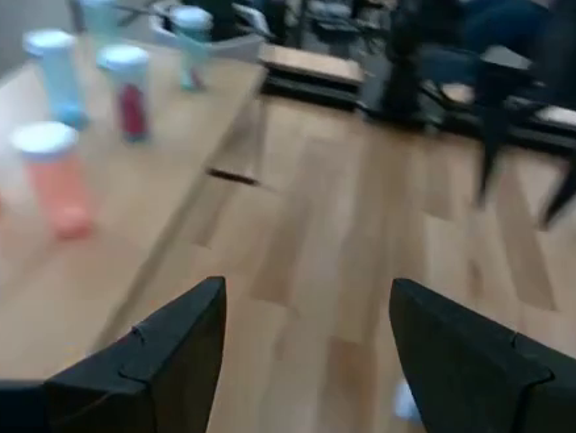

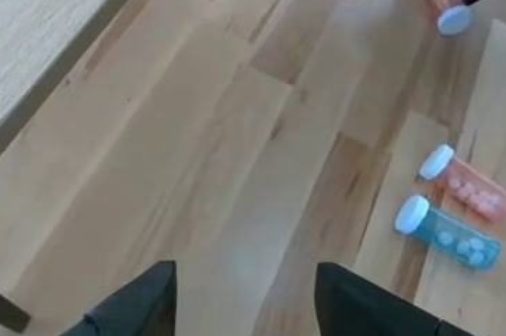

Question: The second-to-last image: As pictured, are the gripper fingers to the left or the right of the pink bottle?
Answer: right

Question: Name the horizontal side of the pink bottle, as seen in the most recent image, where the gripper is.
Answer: left

